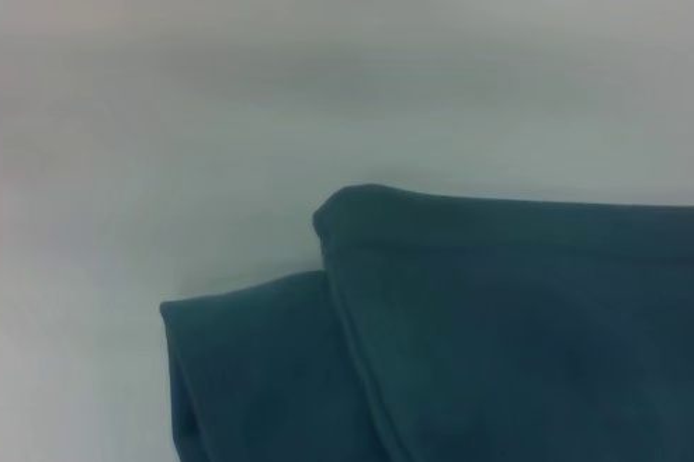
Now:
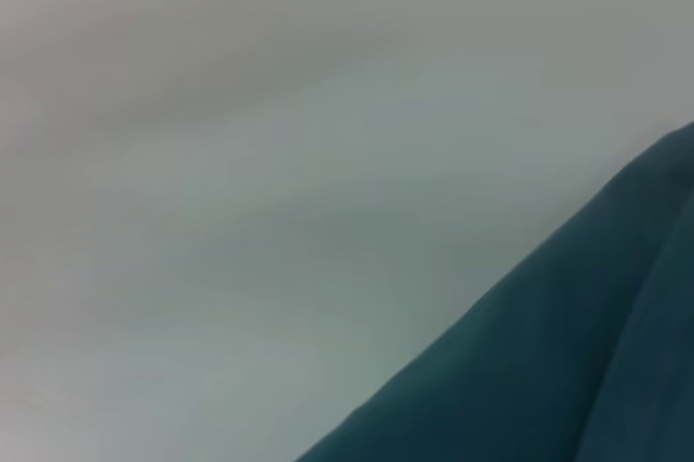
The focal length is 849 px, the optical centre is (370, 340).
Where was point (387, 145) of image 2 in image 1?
[488, 135]
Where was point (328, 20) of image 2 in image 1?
out of view
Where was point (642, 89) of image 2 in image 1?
out of view
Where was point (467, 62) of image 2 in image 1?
[583, 87]
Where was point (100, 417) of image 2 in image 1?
[146, 288]
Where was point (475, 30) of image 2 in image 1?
[600, 60]
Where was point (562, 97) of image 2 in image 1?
[660, 153]
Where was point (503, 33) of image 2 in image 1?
[624, 73]
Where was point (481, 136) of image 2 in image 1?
[576, 160]
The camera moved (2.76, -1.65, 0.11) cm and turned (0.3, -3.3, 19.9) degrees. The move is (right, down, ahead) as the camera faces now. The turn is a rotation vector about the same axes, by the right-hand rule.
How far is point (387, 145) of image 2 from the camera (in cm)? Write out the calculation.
Match in image 1: (488, 135)
Lens distortion: small
With the camera's turn undone = (488, 135) rotated by (-0.3, 3.3, -19.9) degrees = (460, 102)
Shift in x = 460 - 387 = 73 px
Pixels from centre = 460 - 370 = 90 px
Depth = (focal length * move right - pixels from centre * move ahead) / shift = (849 * 2.76 - 90 * 0.11) / 73 = (2343.24 - 9.9) / 73 = 2333.34 / 73 = 32.0 cm
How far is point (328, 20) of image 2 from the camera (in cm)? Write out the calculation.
Match in image 1: out of view, so can't triangulate
Depth ≈ 35.3 cm
